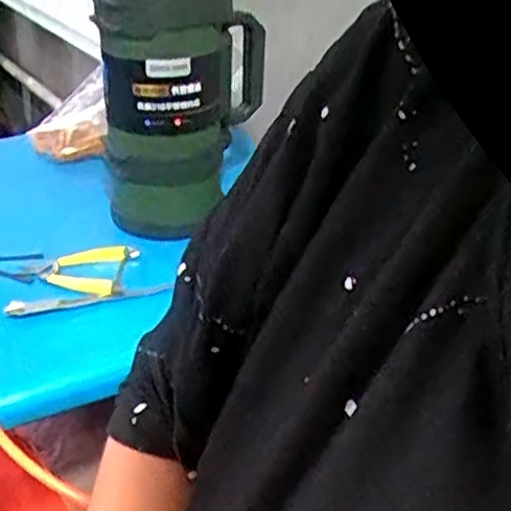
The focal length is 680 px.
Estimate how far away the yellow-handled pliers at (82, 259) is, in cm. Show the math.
Edge pixels: (31, 269), (138, 255)
Real size parallel to the image plane ≈ 12.2 cm
Apparent size = √((138 − 31)² + (269 − 255)²) = 108 px
Distance = focal length × real size ÷ apparent size = 680 × 12.2 ÷ 108 = 76.8 cm
